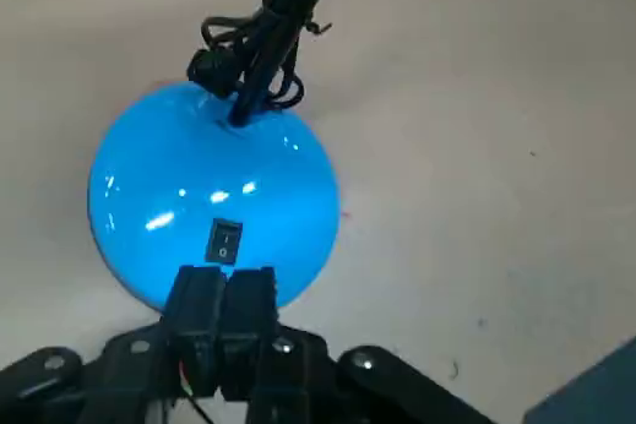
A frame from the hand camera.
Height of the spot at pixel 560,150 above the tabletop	0 centimeters
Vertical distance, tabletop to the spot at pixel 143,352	14 centimeters
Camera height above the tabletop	25 centimeters
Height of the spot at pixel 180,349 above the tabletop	13 centimeters
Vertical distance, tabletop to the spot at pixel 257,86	6 centimeters
